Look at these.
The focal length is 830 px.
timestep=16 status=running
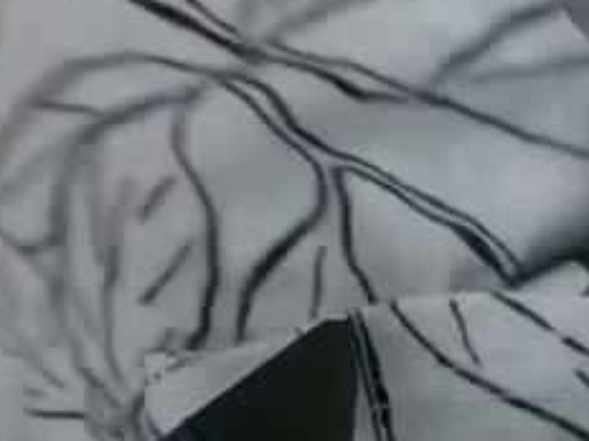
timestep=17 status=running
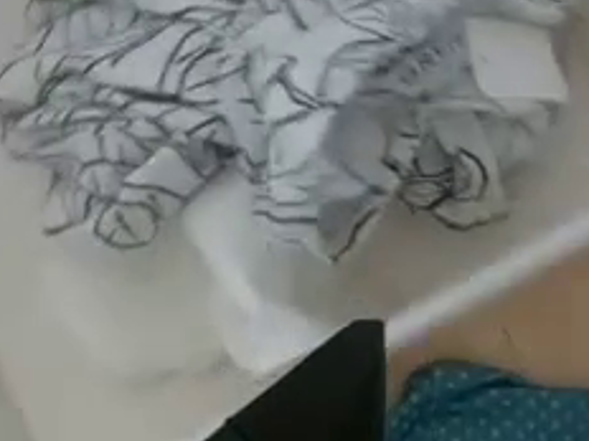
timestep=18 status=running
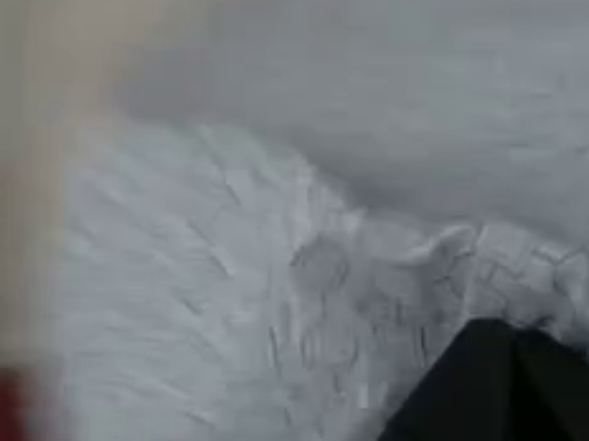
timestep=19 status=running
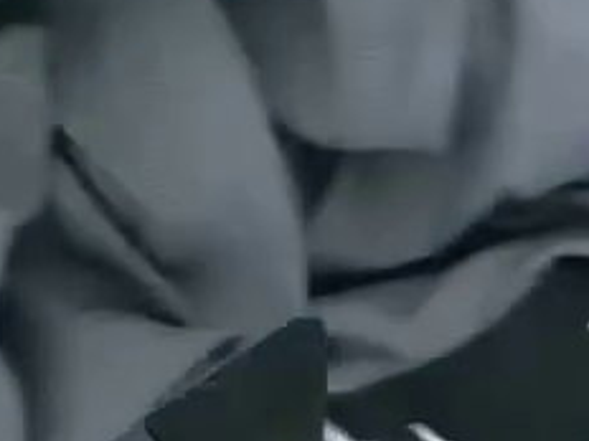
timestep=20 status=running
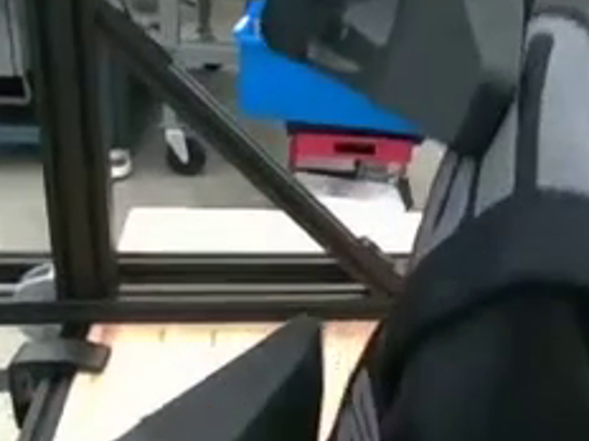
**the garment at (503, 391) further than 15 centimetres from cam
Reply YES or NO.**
NO

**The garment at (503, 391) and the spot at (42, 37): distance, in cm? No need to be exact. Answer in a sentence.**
A string stretched from the garment at (503, 391) to the spot at (42, 37) would measure 50 centimetres.

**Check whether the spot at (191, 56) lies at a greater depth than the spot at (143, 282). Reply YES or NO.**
YES

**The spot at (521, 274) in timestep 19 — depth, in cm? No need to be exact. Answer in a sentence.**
The range from the camera to the spot at (521, 274) in timestep 19 is 13 centimetres.

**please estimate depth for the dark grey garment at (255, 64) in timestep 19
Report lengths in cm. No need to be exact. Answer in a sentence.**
The dark grey garment at (255, 64) in timestep 19 is at a depth of 13 centimetres.

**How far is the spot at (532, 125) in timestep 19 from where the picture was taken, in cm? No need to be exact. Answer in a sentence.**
The distance between the lens and the spot at (532, 125) in timestep 19 is 12 centimetres.

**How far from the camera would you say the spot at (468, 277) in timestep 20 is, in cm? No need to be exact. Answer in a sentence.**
The estimated depth of the spot at (468, 277) in timestep 20 from the camera is 9 centimetres.

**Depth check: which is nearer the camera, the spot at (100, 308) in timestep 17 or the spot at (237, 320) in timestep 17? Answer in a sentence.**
In the comparison between the spot at (100, 308) in timestep 17 and the spot at (237, 320) in timestep 17, the closer to the camera is the spot at (237, 320) in timestep 17.

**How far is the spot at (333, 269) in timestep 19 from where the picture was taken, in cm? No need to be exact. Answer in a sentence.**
The camera sees the spot at (333, 269) in timestep 19 at a depth of 14 centimetres.

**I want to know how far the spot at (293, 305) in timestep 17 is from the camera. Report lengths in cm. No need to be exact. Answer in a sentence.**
The distance from the camera to the spot at (293, 305) in timestep 17 is 32 centimetres.

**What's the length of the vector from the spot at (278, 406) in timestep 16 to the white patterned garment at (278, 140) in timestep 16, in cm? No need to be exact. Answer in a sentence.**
The Euclidean distance from the spot at (278, 406) in timestep 16 to the white patterned garment at (278, 140) in timestep 16 measures 6 centimetres.

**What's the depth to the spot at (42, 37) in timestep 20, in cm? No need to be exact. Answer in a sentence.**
The spot at (42, 37) in timestep 20 is at a depth of 53 centimetres.

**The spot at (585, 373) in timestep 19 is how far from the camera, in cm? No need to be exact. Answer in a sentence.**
The distance from the camera to the spot at (585, 373) in timestep 19 is 12 centimetres.

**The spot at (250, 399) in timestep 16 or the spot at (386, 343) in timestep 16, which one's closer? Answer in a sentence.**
Measured from the camera, the closer of the spot at (386, 343) in timestep 16 and the spot at (250, 399) in timestep 16 is the spot at (250, 399) in timestep 16.

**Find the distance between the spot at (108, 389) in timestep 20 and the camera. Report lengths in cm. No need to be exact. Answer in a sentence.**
The camera sees the spot at (108, 389) in timestep 20 at a depth of 56 centimetres.

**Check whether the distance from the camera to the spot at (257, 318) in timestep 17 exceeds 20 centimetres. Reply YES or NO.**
YES

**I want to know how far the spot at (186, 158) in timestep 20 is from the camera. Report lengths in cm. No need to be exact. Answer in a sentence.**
From the lens, the spot at (186, 158) in timestep 20 is about 254 centimetres away.

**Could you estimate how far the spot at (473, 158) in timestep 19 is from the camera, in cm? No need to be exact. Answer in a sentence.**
The depth of the spot at (473, 158) in timestep 19 is 12 centimetres.

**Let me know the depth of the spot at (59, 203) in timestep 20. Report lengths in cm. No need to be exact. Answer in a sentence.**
The z-distance from the camera to the spot at (59, 203) in timestep 20 is 58 centimetres.

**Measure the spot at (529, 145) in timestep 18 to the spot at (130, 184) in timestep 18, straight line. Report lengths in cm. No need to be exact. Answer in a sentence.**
The Euclidean distance from the spot at (529, 145) in timestep 18 to the spot at (130, 184) in timestep 18 measures 6 centimetres.

